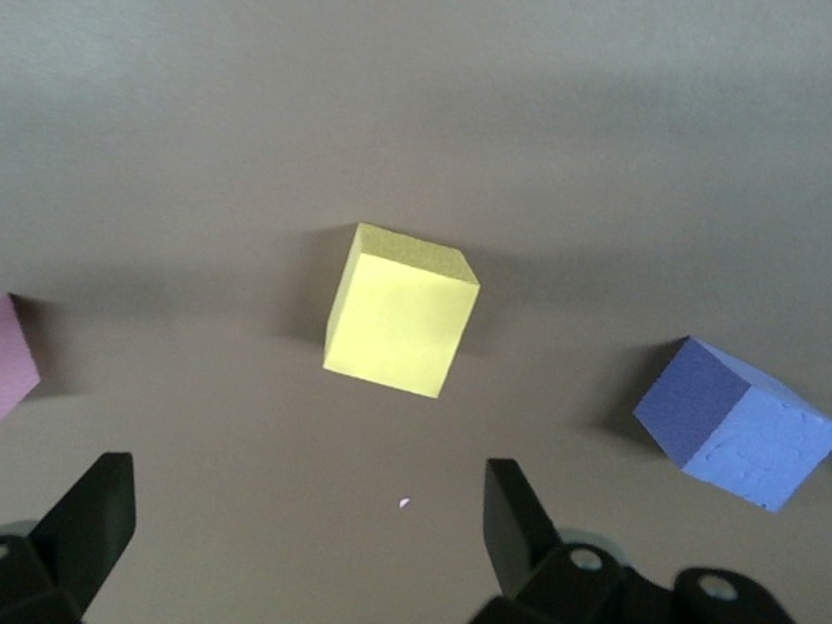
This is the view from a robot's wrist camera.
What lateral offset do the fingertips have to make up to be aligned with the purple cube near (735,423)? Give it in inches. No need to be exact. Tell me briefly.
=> About 8 inches right.
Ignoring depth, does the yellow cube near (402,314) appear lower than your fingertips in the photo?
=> No.
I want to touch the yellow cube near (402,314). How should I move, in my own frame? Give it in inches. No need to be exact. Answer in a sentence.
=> That's 1 inch right, 1 inch up and 5 inches forward.
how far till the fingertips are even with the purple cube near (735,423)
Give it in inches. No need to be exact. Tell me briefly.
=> 5 inches forward.
